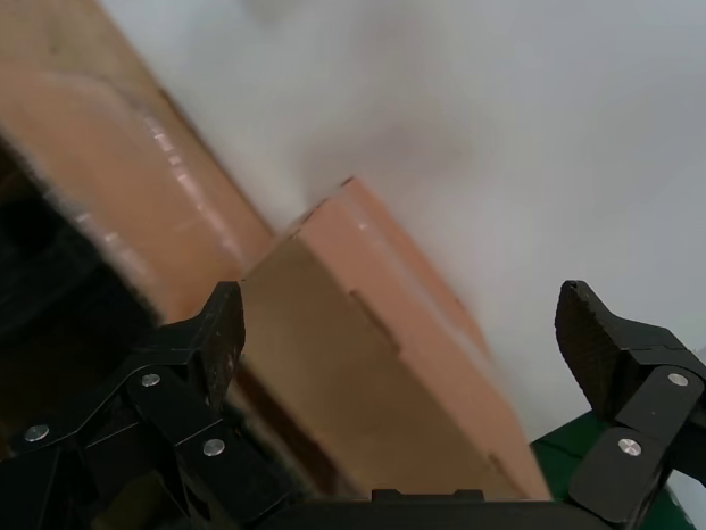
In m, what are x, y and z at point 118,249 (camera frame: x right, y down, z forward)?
(-0.112, -0.007, 0.237)

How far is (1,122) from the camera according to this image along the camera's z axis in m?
0.22

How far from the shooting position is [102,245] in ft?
0.76

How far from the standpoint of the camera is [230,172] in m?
0.45

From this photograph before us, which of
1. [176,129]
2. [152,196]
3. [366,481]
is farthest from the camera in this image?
[176,129]

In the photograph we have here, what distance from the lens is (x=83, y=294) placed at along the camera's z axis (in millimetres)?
417

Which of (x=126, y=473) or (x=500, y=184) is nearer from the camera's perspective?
(x=126, y=473)

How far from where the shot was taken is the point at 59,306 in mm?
408

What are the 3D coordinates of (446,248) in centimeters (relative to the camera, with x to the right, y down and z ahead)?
(8.6, -1.5, 45.5)

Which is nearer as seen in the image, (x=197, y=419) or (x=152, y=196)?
(x=197, y=419)

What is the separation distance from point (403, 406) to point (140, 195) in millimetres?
195

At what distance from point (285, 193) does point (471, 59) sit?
0.635 ft

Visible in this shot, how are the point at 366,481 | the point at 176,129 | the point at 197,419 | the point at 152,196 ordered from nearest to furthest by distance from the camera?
1. the point at 197,419
2. the point at 366,481
3. the point at 152,196
4. the point at 176,129

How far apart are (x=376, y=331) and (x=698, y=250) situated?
39.6 cm

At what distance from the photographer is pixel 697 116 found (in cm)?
40.1

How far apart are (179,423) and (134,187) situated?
231 mm

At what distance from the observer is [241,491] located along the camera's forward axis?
7.6 centimetres

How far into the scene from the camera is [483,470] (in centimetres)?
20.3

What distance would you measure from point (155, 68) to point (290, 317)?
0.33 meters

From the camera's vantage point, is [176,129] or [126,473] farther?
[176,129]

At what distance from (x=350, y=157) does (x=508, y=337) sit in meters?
0.23

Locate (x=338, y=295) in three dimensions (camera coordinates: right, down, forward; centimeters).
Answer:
(-0.5, 1.1, 18.5)

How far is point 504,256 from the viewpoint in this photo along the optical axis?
45.3 cm
